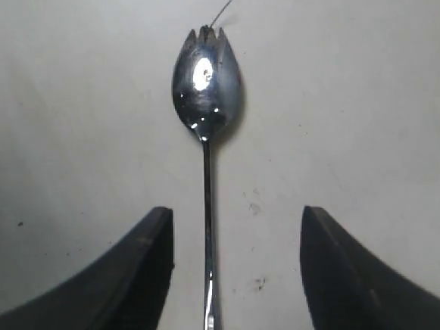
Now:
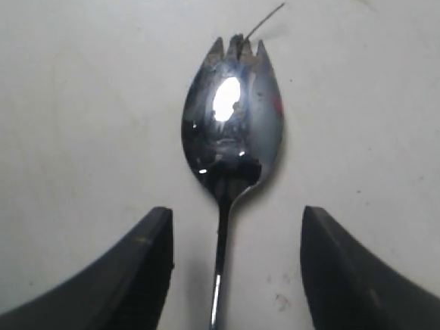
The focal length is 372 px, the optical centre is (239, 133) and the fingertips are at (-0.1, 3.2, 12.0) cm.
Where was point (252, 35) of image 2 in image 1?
[214, 24]
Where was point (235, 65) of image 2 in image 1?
[203, 45]
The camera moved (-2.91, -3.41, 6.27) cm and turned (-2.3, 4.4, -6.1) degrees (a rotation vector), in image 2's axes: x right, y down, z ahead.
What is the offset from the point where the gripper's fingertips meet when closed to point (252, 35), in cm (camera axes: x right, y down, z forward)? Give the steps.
Match in image 1: (214, 24)
Lens distortion: small
Corrected for the turn = (214, 24) rotated by (2.3, -4.4, 6.1) degrees = (197, 3)
Parallax in x = 197 - 252 = -55 px
Pixels from centre = 197 - 239 = -42 px
Depth = (focal length * move right - pixels from centre * move ahead) / parallax = (372 * (-2.91) - (-42) * 6.27) / (-55) = (-1082.52 - (-263.34)) / (-55) = -819.18 / (-55) = 14.9 cm
Right of the camera = (x - centre x) * depth / focal length = (252 - 239) * 14.9 / 372 = 0.5 cm
Down from the camera = (y - centre y) * depth / focal length = (35 - 133) * 14.9 / 372 = -3.9 cm
From the fingertips = (right, down, depth) - fingertips = (0.5, -3.9, 14.9) - (-0.1, 3.2, 12.0) = (0.6, -7.1, 2.9) cm
Between the fingers? no
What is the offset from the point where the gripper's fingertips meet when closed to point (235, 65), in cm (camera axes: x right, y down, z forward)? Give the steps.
Match in image 1: (203, 45)
Lens distortion: small
Corrected for the turn = (203, 45) rotated by (2.3, -4.4, 6.1) degrees = (184, 23)
Parallax in x = 184 - 235 = -51 px
Pixels from centre = 184 - 239 = -55 px
Depth = (focal length * move right - pixels from centre * move ahead) / parallax = (372 * (-2.91) - (-55) * 6.27) / (-51) = (-1082.52 - (-344.85)) / (-51) = -737.67 / (-51) = 14.5 cm
Right of the camera = (x - centre x) * depth / focal length = (235 - 239) * 14.5 / 372 = -0.2 cm
Down from the camera = (y - centre y) * depth / focal length = (65 - 133) * 14.5 / 372 = -2.7 cm
From the fingertips = (right, down, depth) - fingertips = (-0.2, -2.7, 14.5) - (-0.1, 3.2, 12.0) = (-0.1, -5.9, 2.5) cm
Between the fingers? no
